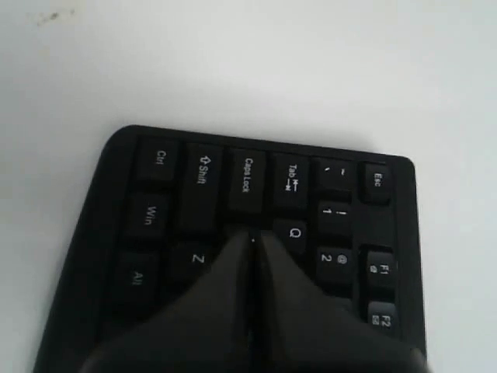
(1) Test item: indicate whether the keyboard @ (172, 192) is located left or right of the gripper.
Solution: left
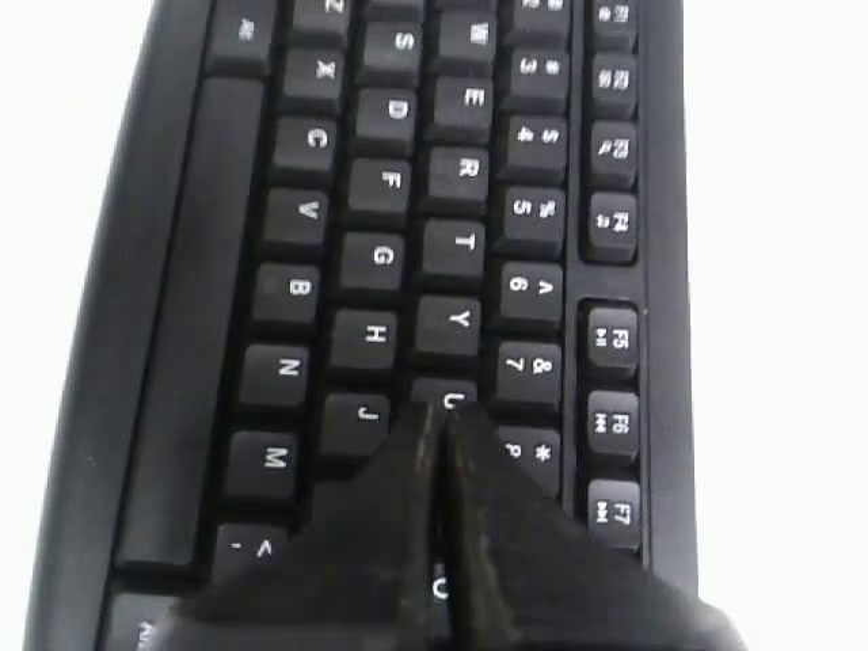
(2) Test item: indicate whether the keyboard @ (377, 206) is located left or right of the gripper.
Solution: left
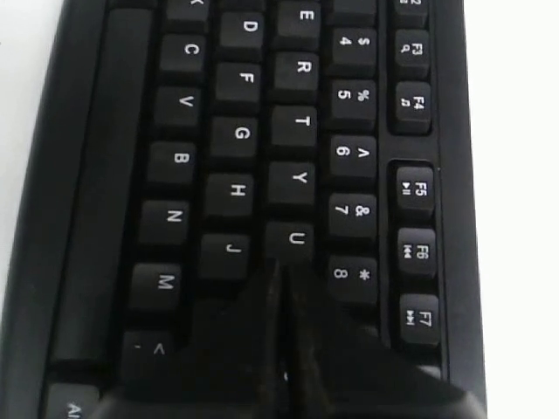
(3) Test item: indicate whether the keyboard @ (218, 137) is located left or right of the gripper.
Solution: left
